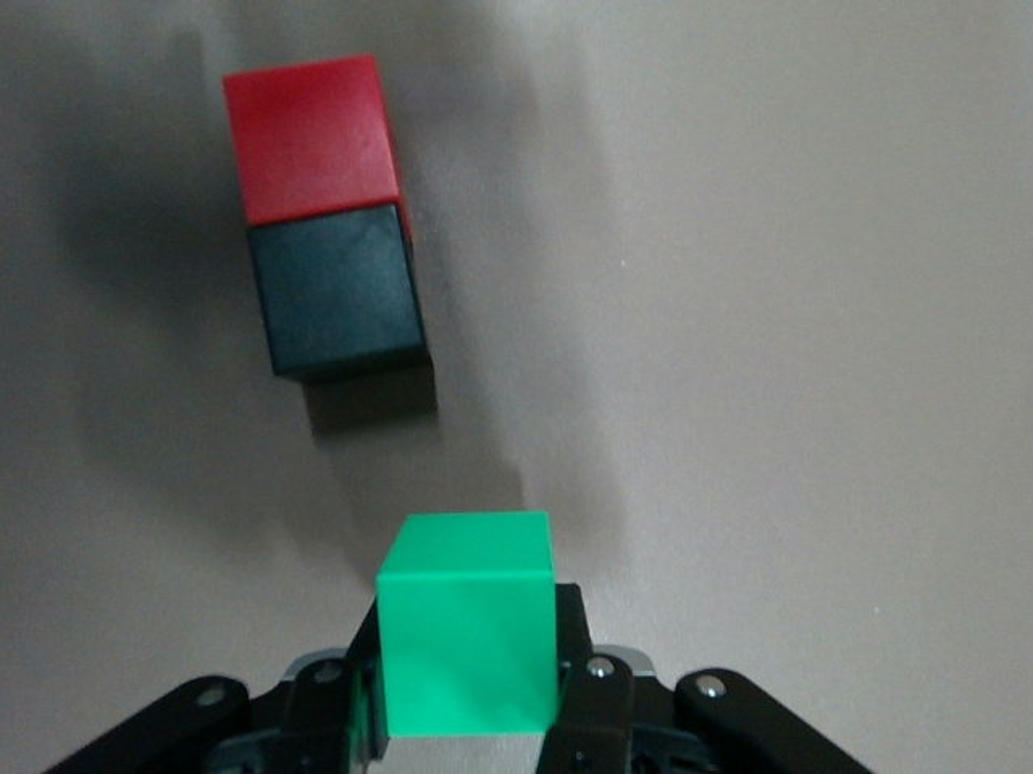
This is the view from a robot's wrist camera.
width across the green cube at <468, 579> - 3 centimeters
